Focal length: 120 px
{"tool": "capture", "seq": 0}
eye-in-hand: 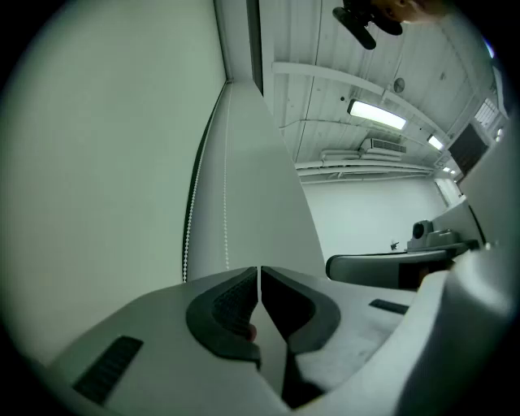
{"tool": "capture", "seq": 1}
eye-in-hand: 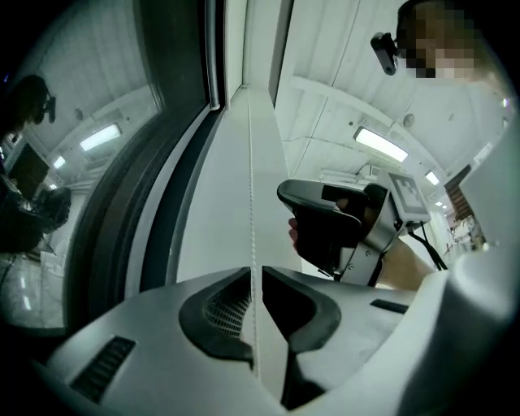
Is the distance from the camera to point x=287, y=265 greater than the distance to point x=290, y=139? no
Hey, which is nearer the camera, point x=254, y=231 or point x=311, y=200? Comparing how far point x=254, y=231 and point x=311, y=200 are from the camera, the nearer is point x=311, y=200.
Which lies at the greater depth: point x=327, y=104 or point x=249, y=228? Comparing point x=249, y=228 and point x=327, y=104, the more distant object is point x=327, y=104.
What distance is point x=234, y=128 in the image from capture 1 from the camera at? The image puts point x=234, y=128 in the image from capture 1 at a depth of 0.39m.
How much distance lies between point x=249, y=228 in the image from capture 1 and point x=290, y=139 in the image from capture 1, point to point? Measured point to point, point x=249, y=228 in the image from capture 1 and point x=290, y=139 in the image from capture 1 are 1.63m apart.
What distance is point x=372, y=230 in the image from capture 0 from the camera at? The estimated depth of point x=372, y=230 in the image from capture 0 from the camera is 1.83m.
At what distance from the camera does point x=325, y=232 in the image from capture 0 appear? Relative to the camera, point x=325, y=232 in the image from capture 0 sits at a depth of 1.91m.
